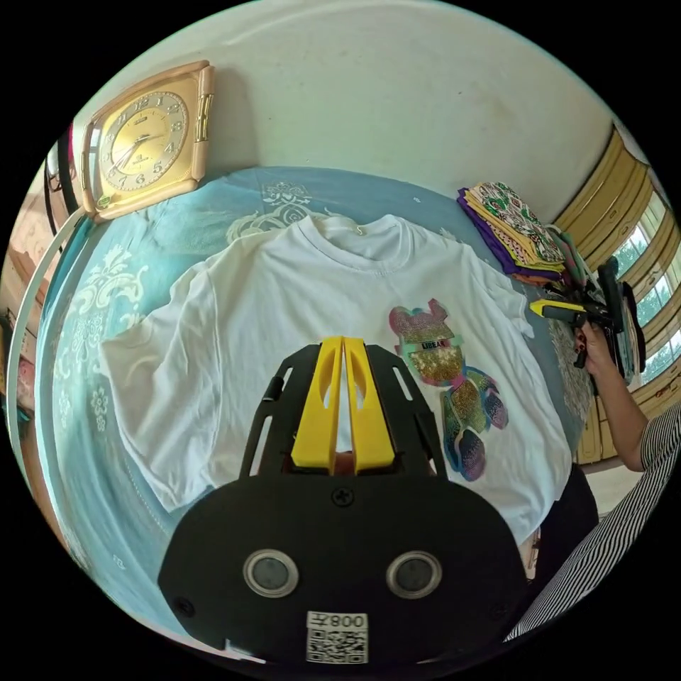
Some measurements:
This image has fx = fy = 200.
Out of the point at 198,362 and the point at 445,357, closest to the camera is the point at 198,362.
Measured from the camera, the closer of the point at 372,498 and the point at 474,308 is the point at 372,498.
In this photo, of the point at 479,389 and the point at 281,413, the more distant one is the point at 479,389.
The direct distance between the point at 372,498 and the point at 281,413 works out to 46 mm.
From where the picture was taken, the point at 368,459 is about 62 mm away.
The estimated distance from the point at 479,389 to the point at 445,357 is 79 mm.
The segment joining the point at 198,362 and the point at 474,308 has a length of 432 mm.
